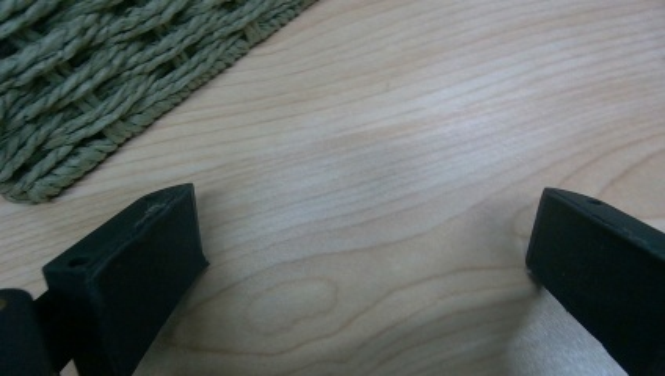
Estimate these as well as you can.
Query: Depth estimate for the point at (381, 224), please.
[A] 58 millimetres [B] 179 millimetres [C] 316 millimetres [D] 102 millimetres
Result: [D] 102 millimetres
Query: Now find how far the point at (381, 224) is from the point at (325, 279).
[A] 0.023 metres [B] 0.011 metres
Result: [A] 0.023 metres
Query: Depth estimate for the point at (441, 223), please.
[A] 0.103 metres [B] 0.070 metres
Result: [A] 0.103 metres
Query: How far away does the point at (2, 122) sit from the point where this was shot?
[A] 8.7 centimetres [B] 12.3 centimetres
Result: [A] 8.7 centimetres
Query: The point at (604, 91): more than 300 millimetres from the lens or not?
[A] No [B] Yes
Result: [A] No
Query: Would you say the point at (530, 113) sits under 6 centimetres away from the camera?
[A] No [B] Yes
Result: [A] No
